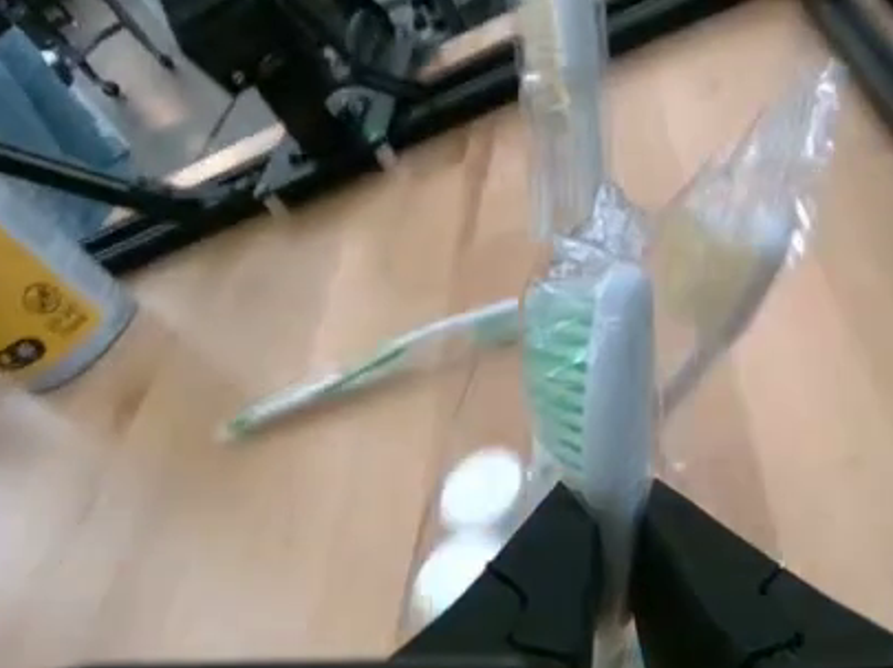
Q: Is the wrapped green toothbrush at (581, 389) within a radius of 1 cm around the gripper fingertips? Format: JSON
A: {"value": false}
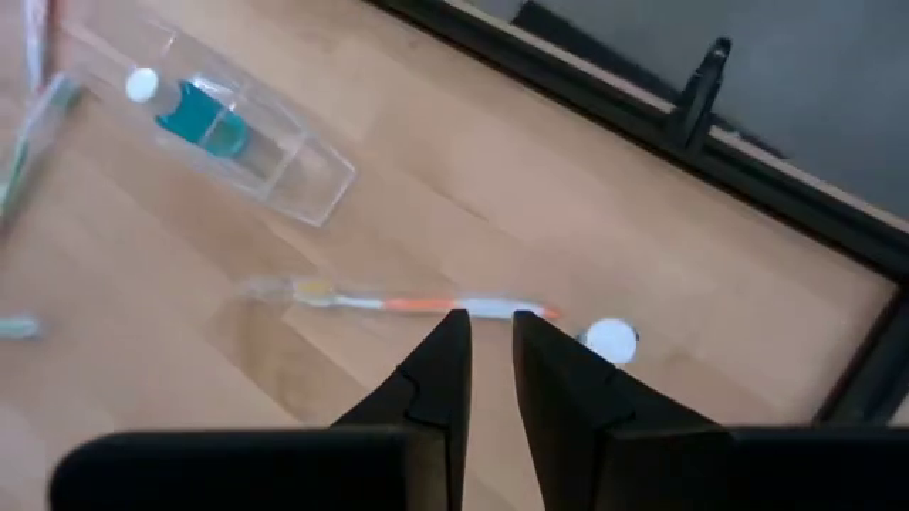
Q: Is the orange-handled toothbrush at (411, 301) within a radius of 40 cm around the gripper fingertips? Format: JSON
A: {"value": true}
